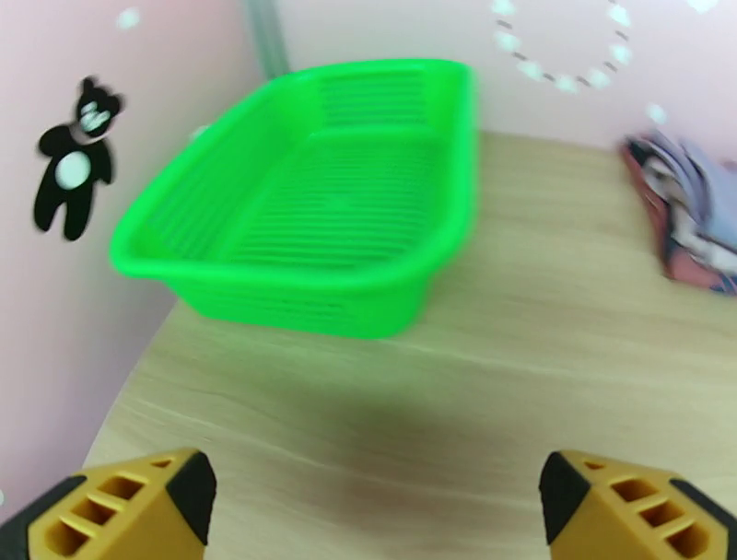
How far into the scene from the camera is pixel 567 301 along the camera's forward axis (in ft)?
0.848

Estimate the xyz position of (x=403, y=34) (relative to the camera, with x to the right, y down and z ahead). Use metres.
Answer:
(0.034, -0.306, 0.392)

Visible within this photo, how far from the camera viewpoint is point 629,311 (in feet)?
0.794

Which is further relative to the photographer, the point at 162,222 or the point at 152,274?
the point at 162,222

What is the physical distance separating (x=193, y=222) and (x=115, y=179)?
94 mm

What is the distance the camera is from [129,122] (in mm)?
282

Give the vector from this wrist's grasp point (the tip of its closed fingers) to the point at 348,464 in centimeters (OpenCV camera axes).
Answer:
(-1.8, 5.3, 11.4)

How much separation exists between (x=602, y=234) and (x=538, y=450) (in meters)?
0.210

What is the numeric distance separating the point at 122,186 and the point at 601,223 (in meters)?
0.449

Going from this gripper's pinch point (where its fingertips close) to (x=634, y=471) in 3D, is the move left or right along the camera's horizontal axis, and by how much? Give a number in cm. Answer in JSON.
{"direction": "right", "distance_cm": 6.1}

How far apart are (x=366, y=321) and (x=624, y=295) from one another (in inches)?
7.85

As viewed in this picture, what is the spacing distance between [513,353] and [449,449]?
77 mm

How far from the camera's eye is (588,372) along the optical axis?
218 millimetres

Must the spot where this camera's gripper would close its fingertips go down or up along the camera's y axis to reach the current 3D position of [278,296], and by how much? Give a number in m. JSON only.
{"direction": "up", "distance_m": 0.043}

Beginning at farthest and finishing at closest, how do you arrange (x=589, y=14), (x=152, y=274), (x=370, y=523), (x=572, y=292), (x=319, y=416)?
(x=589, y=14)
(x=572, y=292)
(x=319, y=416)
(x=152, y=274)
(x=370, y=523)

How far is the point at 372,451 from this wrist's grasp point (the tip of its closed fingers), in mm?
127

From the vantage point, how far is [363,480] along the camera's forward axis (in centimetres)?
19.7

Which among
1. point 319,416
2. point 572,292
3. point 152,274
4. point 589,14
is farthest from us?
point 589,14

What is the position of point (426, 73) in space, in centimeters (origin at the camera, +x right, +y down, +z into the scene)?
(5.9, -25.2, 40.1)

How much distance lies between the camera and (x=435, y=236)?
0.181m

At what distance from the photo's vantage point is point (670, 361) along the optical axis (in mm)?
207

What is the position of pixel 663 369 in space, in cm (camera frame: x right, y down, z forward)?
(19.9, 5.7, 20.4)

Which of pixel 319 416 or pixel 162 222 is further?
pixel 162 222

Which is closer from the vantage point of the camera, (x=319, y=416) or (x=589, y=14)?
(x=319, y=416)

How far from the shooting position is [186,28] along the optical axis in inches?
12.07

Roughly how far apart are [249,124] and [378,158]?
0.153m

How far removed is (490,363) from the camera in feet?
0.777
